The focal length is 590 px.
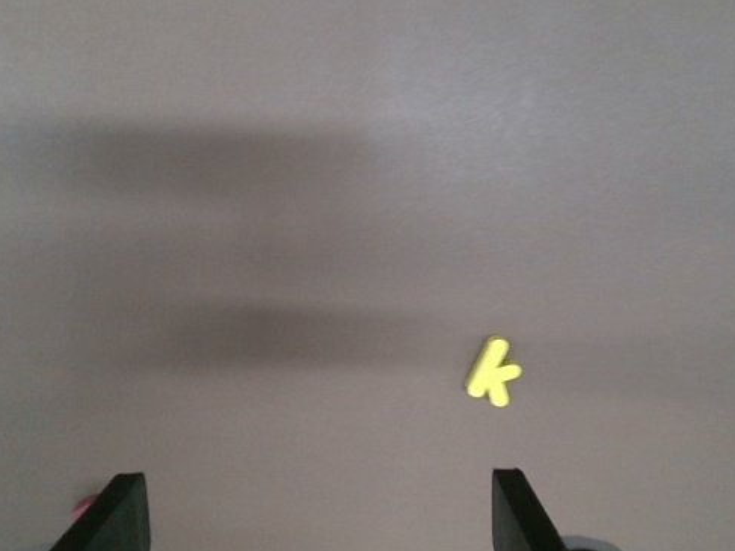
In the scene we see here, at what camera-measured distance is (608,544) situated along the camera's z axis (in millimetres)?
335

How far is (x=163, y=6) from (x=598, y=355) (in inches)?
10.75

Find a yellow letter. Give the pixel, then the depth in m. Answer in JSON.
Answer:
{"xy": [492, 370], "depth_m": 0.299}

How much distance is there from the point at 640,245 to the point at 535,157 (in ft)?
0.234

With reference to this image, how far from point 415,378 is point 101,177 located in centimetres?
18.5

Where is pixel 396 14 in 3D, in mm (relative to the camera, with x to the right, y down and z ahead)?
(13, -120, 265)

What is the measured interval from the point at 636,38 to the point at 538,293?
0.129 meters

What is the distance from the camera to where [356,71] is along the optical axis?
270mm

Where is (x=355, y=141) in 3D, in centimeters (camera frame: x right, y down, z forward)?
(-0.6, -6.4, 27.7)

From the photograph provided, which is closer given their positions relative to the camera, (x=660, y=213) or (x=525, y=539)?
(x=525, y=539)

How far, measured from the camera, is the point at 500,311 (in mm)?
300

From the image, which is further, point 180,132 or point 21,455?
point 21,455

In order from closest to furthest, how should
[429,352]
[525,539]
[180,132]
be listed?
1. [525,539]
2. [180,132]
3. [429,352]

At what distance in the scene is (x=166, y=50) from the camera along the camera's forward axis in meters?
0.265

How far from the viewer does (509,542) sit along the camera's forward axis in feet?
0.428

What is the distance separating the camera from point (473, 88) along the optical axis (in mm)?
274

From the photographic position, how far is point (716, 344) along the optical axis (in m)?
0.308

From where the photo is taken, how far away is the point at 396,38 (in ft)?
0.877
